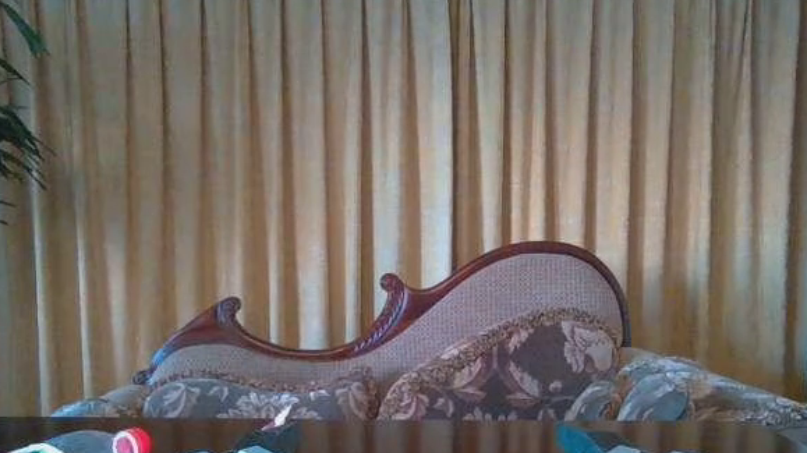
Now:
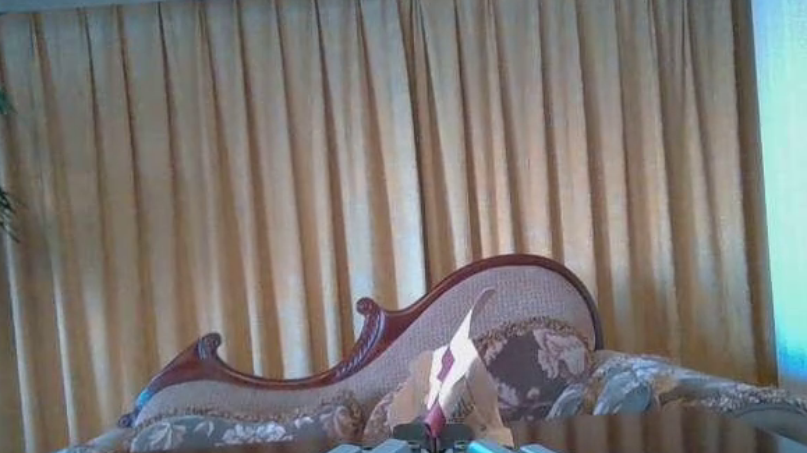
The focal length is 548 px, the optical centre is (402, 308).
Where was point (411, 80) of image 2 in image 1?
[454, 51]
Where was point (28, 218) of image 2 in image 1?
[55, 165]
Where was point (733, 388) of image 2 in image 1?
[773, 401]
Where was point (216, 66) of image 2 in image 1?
[254, 22]
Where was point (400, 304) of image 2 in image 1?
[424, 282]
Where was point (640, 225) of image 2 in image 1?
[678, 221]
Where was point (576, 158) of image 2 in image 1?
[618, 146]
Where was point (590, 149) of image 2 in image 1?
[633, 138]
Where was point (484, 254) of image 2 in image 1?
[514, 238]
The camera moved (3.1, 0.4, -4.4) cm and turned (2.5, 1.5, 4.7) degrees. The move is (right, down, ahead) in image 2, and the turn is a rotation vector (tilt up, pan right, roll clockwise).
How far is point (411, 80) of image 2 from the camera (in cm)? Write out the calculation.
Same point in image 1: (454, 51)
Lens distortion: small
Corrected for the turn = (454, 51) rotated by (-2.5, -1.5, -4.7) degrees = (419, 77)
Shift in x = 419 − 411 = 8 px, too small to triangulate
Depth ≈ 241.3 cm
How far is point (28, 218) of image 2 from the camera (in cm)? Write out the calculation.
Same point in image 1: (55, 165)
Lens distortion: small
Corrected for the turn = (55, 165) rotated by (-2.5, -1.5, -4.7) degrees = (28, 218)
Shift in x = 28 − 28 = 0 px, too small to triangulate
Depth ≈ 242.2 cm
